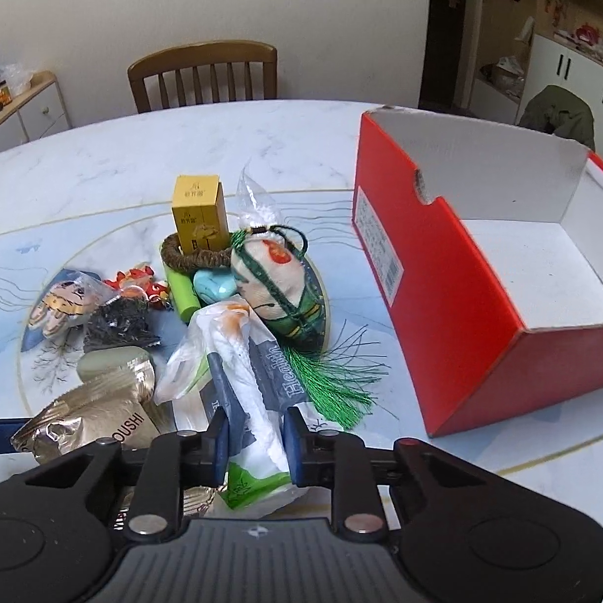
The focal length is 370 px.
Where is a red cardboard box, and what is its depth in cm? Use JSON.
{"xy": [515, 283], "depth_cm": 26.6}
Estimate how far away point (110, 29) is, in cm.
82.3
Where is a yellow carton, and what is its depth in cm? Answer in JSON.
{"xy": [198, 198], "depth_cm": 23.2}
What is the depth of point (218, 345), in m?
0.154
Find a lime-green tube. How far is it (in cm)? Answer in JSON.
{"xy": [185, 298], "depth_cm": 25.4}
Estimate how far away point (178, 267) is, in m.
0.266
